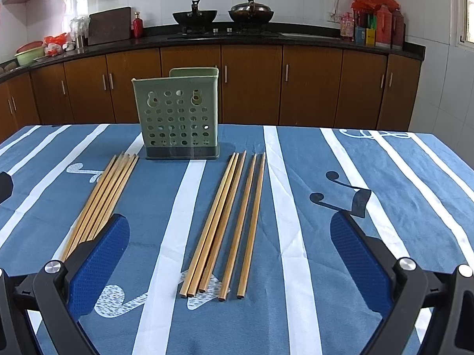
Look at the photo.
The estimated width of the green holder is 13.1 centimetres.
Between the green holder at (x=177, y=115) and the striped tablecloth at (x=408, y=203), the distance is 39.4 centimetres.
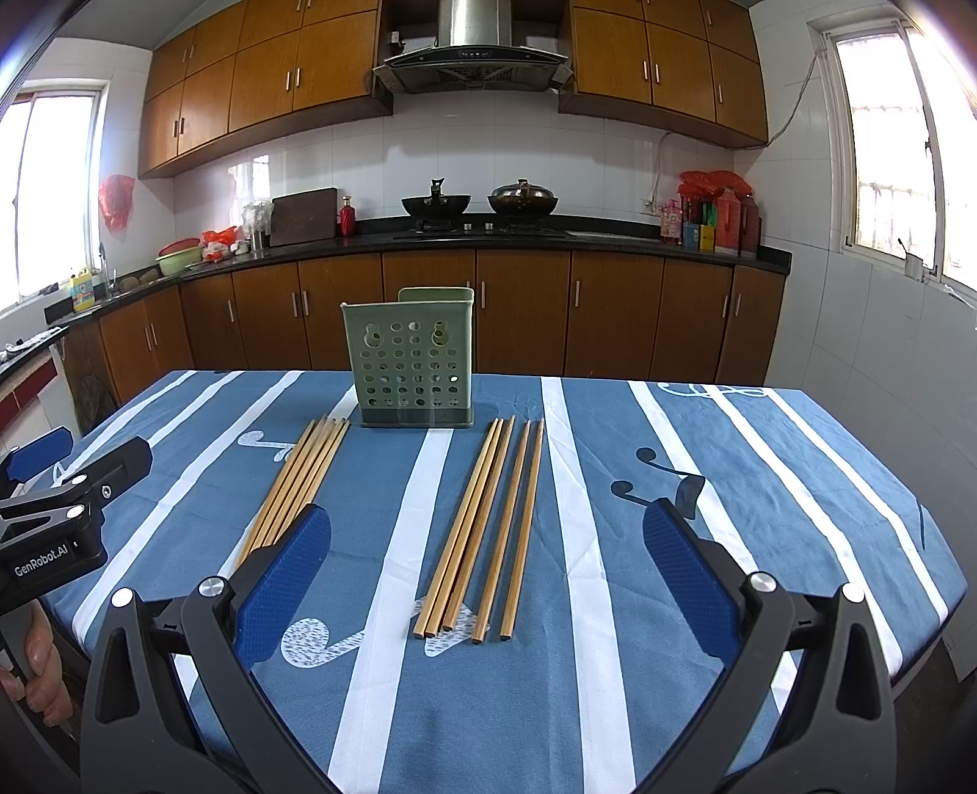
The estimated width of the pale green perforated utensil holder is 13.1 centimetres.
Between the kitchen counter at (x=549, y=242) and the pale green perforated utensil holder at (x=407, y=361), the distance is 120.9 centimetres.
